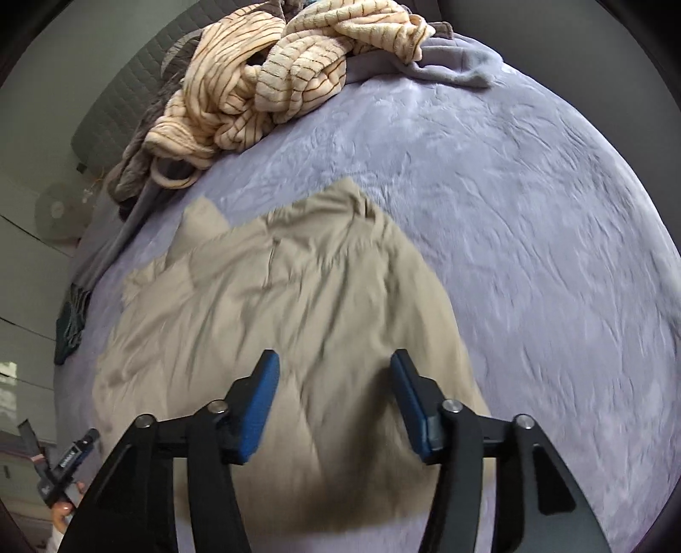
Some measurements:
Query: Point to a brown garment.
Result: column 131, row 169
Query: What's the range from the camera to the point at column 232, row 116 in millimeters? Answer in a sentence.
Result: The estimated depth of the point at column 232, row 116 from the camera is 353 mm.
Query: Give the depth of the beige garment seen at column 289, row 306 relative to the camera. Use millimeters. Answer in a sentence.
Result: The camera sees the beige garment seen at column 289, row 306 at a depth of 163 mm.
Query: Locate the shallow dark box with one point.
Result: I don't see a shallow dark box.
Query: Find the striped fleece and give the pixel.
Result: column 272, row 81
